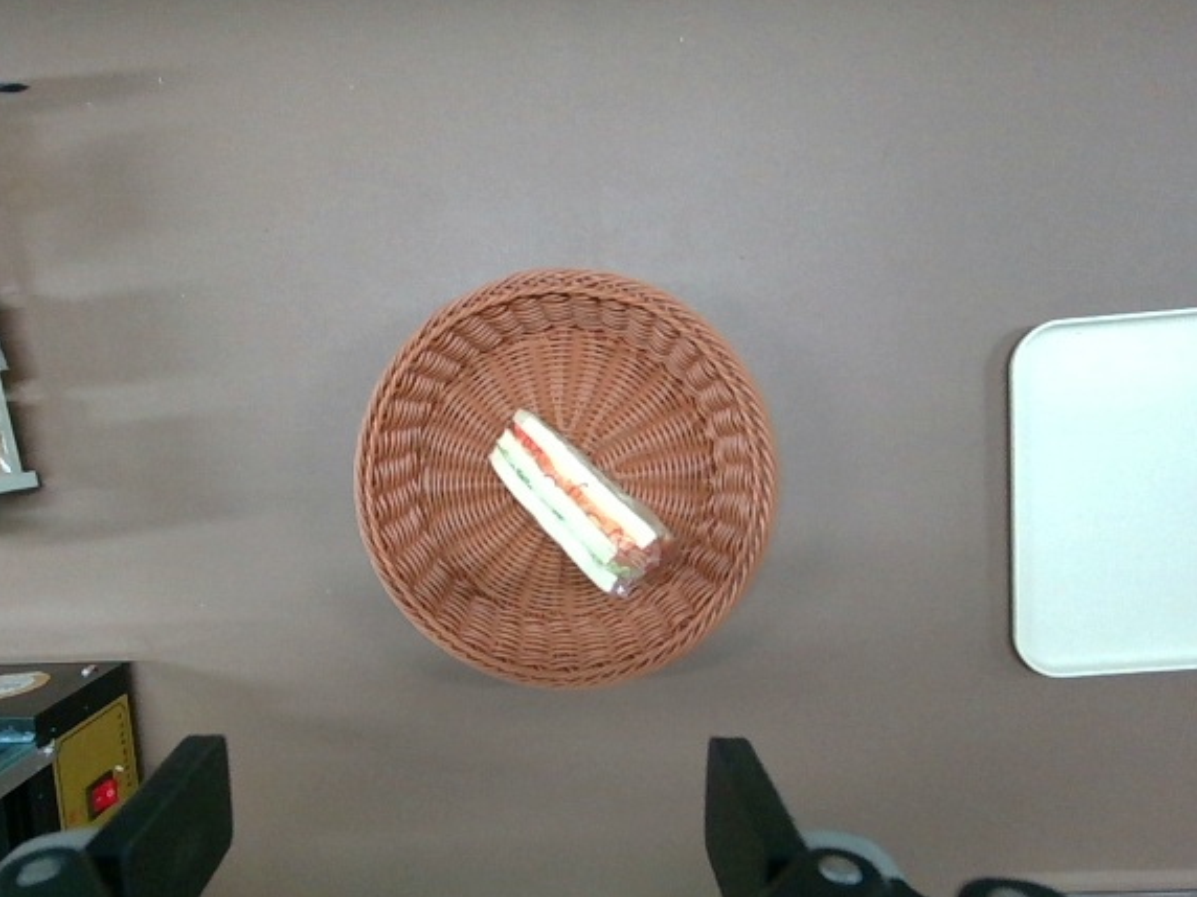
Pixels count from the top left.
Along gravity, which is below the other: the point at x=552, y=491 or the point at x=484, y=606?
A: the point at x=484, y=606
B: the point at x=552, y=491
A
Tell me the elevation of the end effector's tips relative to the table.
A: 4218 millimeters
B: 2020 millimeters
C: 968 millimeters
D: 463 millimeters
D
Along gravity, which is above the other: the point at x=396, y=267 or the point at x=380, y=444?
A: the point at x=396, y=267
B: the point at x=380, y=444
B
